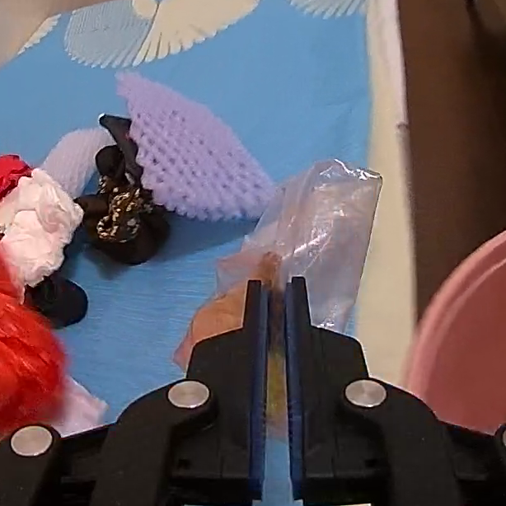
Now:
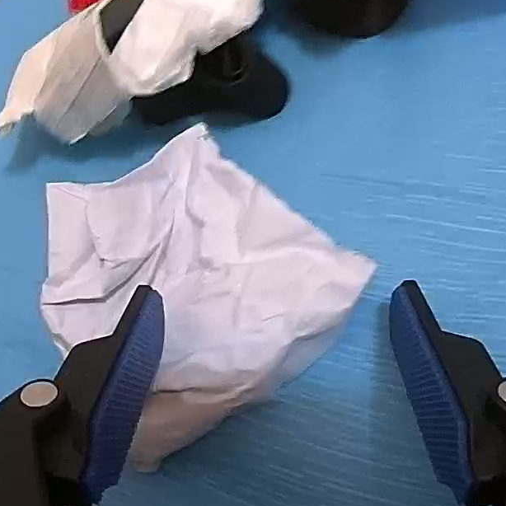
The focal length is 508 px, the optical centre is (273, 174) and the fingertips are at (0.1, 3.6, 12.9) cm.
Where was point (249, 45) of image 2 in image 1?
[60, 278]
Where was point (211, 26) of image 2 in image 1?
[34, 271]
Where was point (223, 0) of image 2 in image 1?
[41, 251]
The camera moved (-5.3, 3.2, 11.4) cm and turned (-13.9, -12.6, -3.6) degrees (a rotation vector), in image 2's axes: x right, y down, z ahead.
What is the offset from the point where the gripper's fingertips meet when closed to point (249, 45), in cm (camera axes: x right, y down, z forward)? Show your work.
In image 1: (60, 278)
Lens distortion: too large to triangulate
Estimated depth ≈ 17.3 cm
Right of the camera = (x - centre x) * depth / focal length = (249 - 273) * 17.3 / 508 = -0.8 cm
Down from the camera = (y - centre y) * depth / focal length = (45 - 174) * 17.3 / 508 = -4.4 cm
Offset = (right, down, depth) - fingertips = (-0.8, -4.4, 17.3) - (0.1, 3.6, 12.9) = (-0.9, -8.0, 4.4) cm
Would closing now pinch that exact spot? no
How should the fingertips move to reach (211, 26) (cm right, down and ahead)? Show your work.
In image 1: (34, 271)
Lens distortion: too large to triangulate
Estimated depth ≈ 16.8 cm
Right of the camera ≈ -2.1 cm
Down from the camera ≈ -5.1 cm
Offset = (right, down, depth) - fingertips = (-2.1, -5.1, 16.8) - (0.1, 3.6, 12.9) = (-2.2, -8.7, 3.9) cm
Would closing now pinch that exact spot? no
